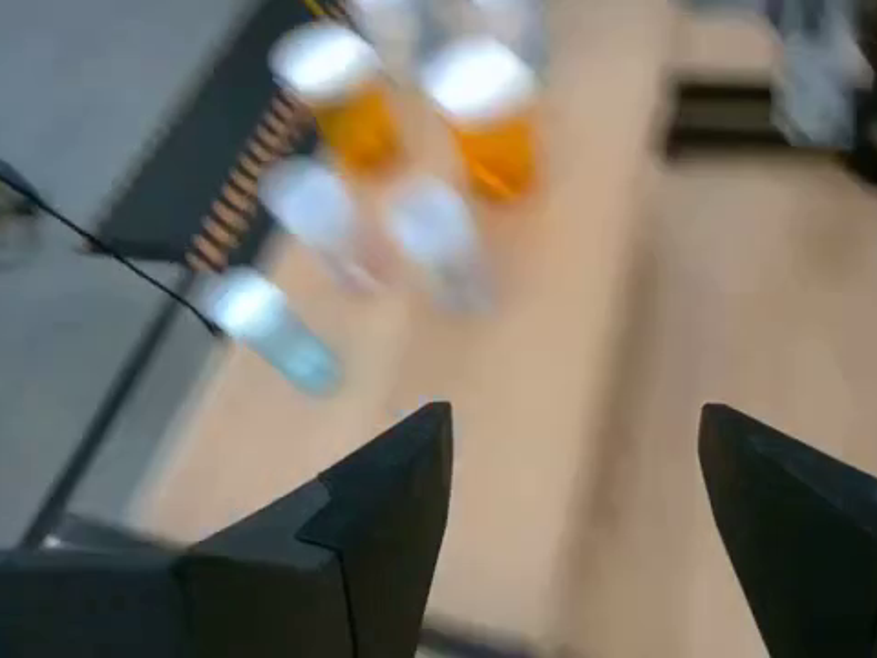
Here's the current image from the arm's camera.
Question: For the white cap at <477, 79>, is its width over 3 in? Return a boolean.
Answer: false

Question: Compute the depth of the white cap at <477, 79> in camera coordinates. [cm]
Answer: 26.5 cm

